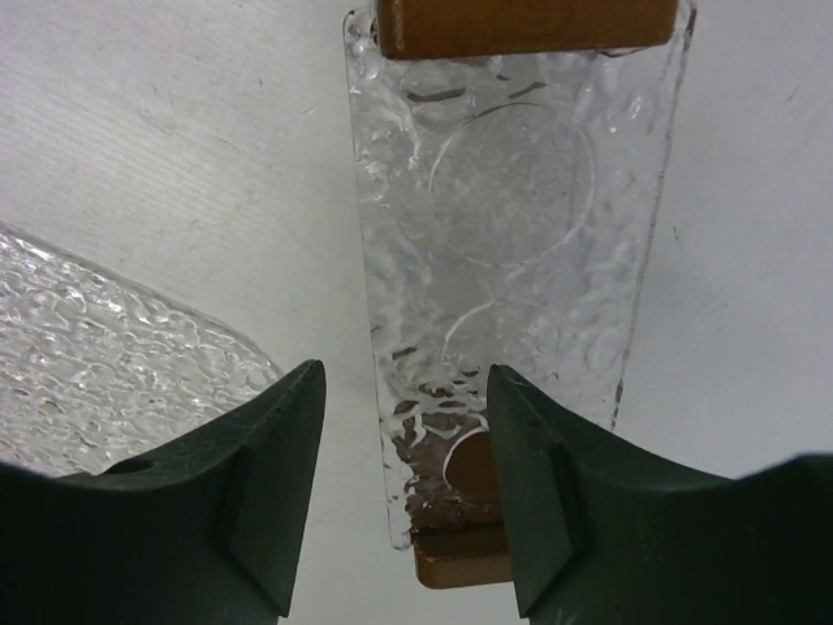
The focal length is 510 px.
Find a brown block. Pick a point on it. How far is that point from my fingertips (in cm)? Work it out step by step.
Where the fingertips would meet: pixel (403, 375), depth ≈ 14.9 cm
Brown block: pixel (418, 29), depth ≈ 9.6 cm
Ahead = object depth - fingertip depth = 9.6 - 14.9 = -5.3 cm
Right of the fingertips ≈ 0.4 cm
Down from the fingertips ≈ -7.2 cm
Distance = √(ahead² + right² + down²) = √((-5.3)² + 0.4² + (-7.2)²) = 8.9 cm
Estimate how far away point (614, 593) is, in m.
0.063
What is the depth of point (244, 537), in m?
0.077
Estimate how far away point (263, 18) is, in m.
0.158
